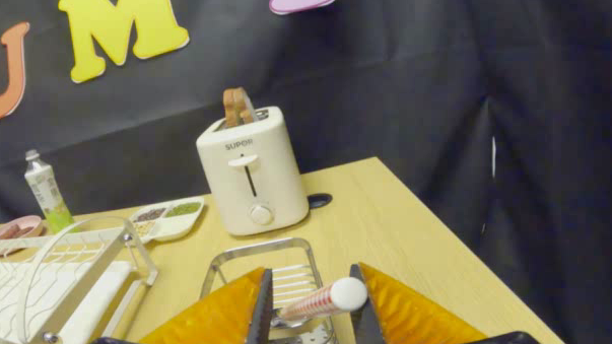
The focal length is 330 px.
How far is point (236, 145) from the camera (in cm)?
40.5
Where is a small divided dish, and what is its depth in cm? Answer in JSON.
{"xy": [168, 217], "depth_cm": 54.3}
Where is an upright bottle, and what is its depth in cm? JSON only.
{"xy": [47, 192], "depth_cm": 46.0}
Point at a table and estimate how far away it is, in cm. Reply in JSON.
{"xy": [384, 216], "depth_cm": 40.6}
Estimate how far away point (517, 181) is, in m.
0.71
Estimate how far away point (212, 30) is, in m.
0.70
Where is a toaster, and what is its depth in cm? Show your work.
Location: (253, 172)
Endpoints: (208, 187), (296, 161)
Apparent size = sqrt((296 - 208)**2 + (187 - 161)**2) = 92 px
Real size ~ 12.5 cm
Distance = focal length * real size / apparent size = 330 * 12.5 / 92 = 44.8 cm
